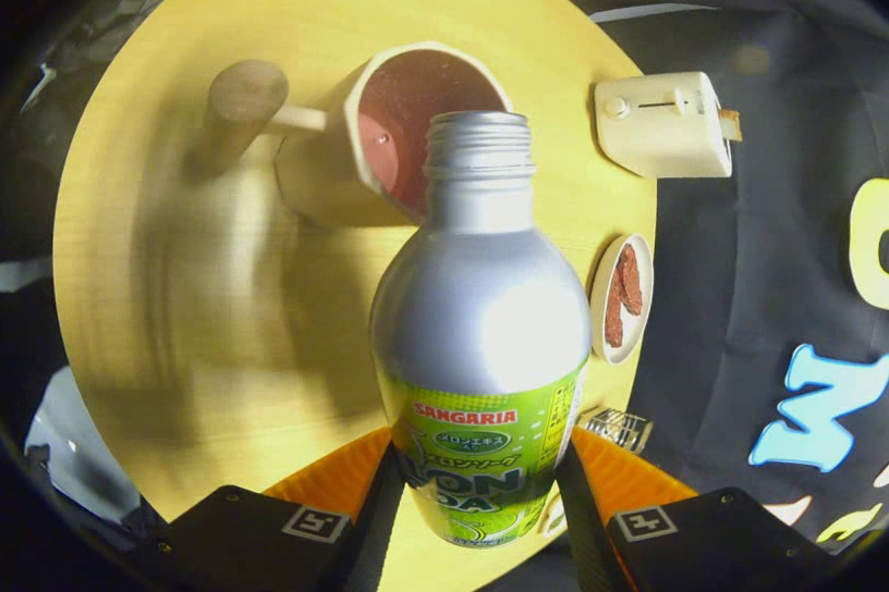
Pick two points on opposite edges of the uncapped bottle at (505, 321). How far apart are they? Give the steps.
Real size: about 5.8 cm
Endpoints: (372, 354), (585, 303)
Apparent size = sqrt((585 - 372)^2 + (354 - 303)^2) = 219 px
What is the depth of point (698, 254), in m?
0.637
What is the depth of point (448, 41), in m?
0.259
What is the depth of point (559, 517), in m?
0.497
